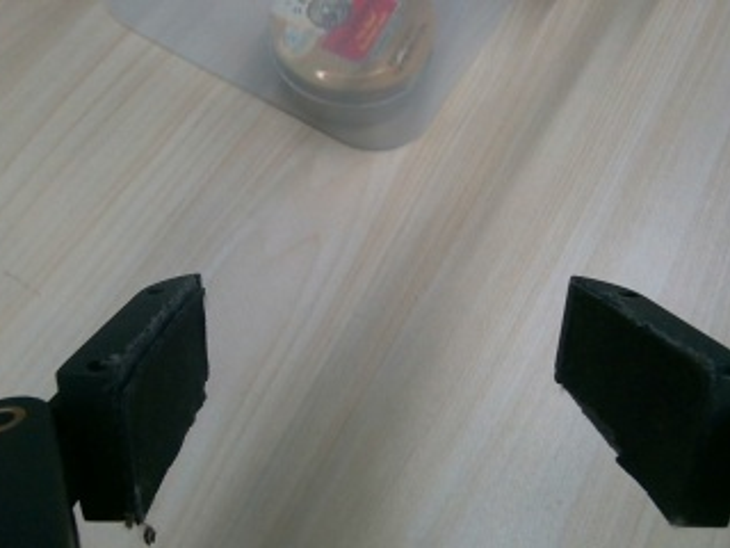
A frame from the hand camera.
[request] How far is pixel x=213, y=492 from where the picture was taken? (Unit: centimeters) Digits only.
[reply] 17.2
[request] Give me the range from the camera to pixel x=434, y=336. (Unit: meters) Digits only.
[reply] 0.193
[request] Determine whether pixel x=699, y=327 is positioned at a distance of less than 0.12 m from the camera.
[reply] Nope
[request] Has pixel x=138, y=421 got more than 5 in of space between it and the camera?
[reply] Nope
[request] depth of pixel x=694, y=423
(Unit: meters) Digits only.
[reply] 0.071
